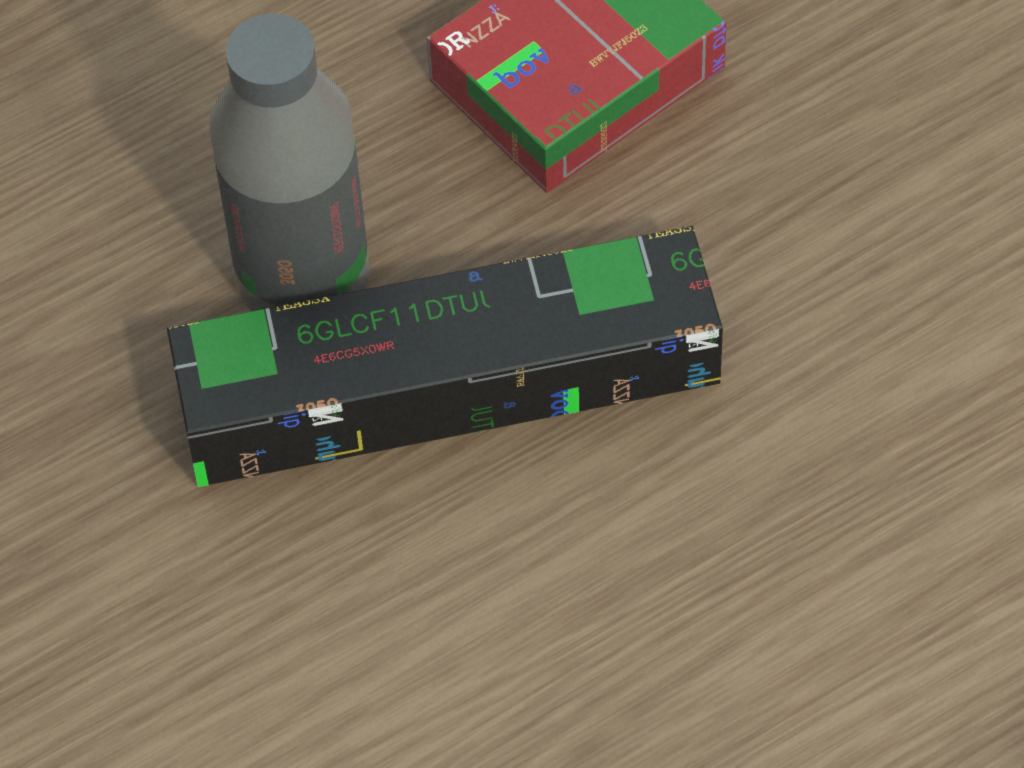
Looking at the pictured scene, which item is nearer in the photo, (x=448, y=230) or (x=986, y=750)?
(x=986, y=750)

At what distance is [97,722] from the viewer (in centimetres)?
118.4

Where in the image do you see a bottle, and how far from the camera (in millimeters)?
(287, 169), 1181 millimeters

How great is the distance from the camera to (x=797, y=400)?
1.243 meters

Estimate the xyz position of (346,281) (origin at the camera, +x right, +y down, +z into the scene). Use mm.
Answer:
(-60, -37, 1252)

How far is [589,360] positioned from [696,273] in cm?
5.1

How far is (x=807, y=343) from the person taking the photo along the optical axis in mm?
1256

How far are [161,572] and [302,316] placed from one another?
103 mm

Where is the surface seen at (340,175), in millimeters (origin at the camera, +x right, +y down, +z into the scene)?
(-60, -73, 1199)

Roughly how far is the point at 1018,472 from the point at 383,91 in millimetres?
287

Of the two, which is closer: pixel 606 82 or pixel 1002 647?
pixel 1002 647

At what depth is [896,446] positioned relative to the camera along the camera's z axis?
4.042ft

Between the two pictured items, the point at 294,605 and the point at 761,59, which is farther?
the point at 761,59

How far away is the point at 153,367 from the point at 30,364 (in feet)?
0.149

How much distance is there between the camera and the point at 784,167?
1.297 meters

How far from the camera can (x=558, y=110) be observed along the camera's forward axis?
1.277 metres

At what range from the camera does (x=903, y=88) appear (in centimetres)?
131.4

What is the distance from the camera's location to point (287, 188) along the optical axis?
1.188 meters
